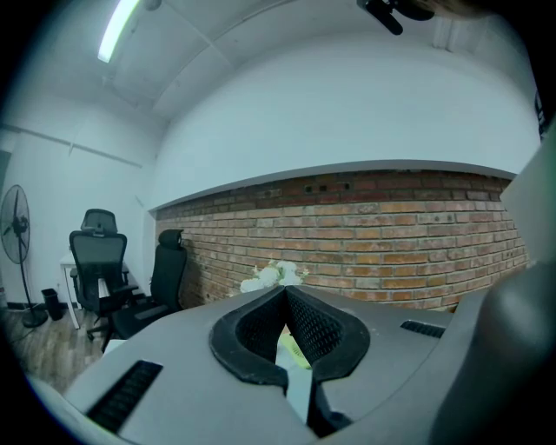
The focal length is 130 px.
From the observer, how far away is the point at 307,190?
2.229 ft

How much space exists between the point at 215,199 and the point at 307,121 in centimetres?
84.9

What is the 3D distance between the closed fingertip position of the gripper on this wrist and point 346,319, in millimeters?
58

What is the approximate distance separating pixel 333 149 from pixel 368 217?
348 millimetres

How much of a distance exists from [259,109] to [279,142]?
1.219 ft

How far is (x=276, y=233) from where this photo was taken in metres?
0.73

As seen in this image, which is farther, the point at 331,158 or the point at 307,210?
the point at 307,210

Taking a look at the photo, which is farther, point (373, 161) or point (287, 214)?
point (287, 214)

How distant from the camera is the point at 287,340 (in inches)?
13.72

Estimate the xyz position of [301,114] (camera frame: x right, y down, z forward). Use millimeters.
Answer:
(97, -566, 582)

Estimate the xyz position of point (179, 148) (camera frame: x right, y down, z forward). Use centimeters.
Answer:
(-118.5, -84.0, 117.1)

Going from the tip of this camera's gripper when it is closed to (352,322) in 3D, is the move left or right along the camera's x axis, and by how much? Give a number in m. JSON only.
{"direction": "right", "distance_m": 0.029}

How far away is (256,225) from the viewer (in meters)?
0.79

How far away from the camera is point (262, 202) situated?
0.79 m

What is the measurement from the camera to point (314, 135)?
21.31 inches

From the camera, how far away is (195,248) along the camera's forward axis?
104.2 centimetres

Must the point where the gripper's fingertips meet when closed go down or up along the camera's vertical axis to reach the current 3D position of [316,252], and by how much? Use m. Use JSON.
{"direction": "down", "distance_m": 0.101}

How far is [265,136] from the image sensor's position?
2.159 ft

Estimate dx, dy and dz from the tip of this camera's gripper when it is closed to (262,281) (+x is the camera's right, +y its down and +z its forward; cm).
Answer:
(-6.5, 12.1, 25.0)

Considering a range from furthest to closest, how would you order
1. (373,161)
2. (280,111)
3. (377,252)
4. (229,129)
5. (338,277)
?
(229,129) > (280,111) > (338,277) > (377,252) > (373,161)

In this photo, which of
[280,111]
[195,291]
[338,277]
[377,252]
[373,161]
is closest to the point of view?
[373,161]

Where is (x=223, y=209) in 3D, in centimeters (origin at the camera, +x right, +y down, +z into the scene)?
(-43.5, -9.0, 92.5)

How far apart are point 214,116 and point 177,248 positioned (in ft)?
3.98

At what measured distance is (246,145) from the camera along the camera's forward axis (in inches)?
27.86

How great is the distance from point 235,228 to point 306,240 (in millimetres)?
480

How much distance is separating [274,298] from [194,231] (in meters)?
1.26

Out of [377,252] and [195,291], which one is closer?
[377,252]
